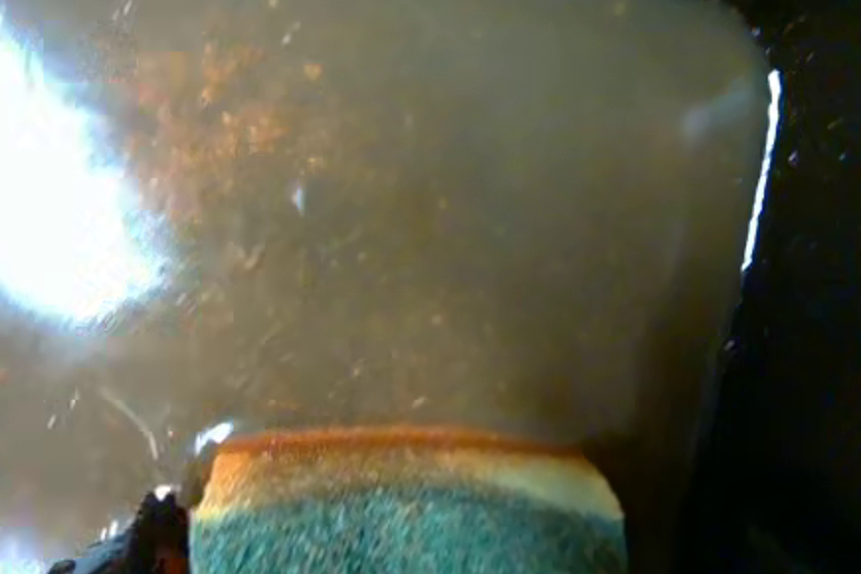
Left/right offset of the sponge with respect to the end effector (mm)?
6 mm to the left
